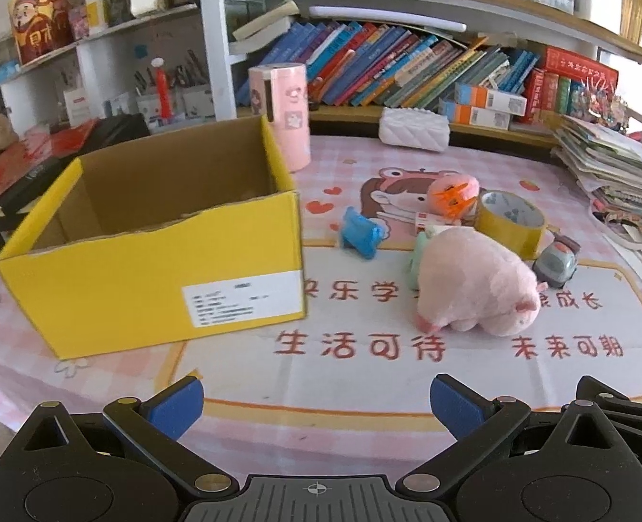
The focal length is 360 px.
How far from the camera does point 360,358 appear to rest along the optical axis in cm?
26.0

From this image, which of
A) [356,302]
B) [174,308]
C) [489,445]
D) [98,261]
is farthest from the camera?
[356,302]

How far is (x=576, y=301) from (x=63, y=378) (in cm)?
50.1

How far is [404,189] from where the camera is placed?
47.7cm

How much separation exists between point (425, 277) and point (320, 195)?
0.237 meters

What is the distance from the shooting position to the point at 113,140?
64.1 cm

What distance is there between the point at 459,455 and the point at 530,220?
1.285ft

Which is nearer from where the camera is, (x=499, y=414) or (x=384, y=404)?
(x=499, y=414)

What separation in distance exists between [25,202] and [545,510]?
782mm

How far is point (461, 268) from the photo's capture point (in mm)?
245

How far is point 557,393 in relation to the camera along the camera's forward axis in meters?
0.222

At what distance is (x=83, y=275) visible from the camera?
210 mm

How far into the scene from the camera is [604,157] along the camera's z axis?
1.372ft

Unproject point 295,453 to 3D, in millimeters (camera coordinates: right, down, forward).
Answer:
(-16, 122, 203)

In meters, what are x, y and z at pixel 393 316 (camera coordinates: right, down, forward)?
(0.061, 0.046, 0.294)

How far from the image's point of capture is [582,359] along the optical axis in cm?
24.4

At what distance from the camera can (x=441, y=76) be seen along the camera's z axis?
2.051 ft

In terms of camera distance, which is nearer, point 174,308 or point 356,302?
point 174,308

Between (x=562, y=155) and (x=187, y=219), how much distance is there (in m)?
0.670

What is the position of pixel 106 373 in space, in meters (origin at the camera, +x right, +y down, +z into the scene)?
(-0.179, 0.090, 0.246)

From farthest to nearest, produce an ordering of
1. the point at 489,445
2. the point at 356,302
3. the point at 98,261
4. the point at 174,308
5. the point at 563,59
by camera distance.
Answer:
1. the point at 563,59
2. the point at 356,302
3. the point at 174,308
4. the point at 98,261
5. the point at 489,445

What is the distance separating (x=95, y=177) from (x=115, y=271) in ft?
0.733

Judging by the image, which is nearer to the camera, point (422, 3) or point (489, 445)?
point (489, 445)
